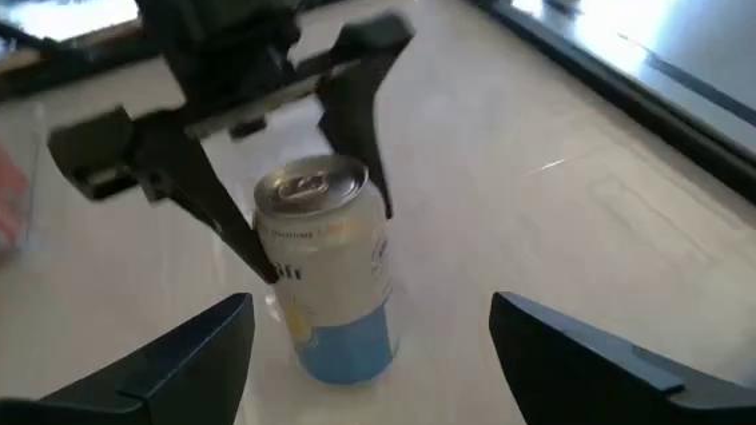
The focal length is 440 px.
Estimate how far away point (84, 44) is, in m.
0.606
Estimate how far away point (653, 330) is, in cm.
26.4
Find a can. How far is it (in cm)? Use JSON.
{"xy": [321, 226], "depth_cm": 18.1}
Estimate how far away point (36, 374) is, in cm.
31.0
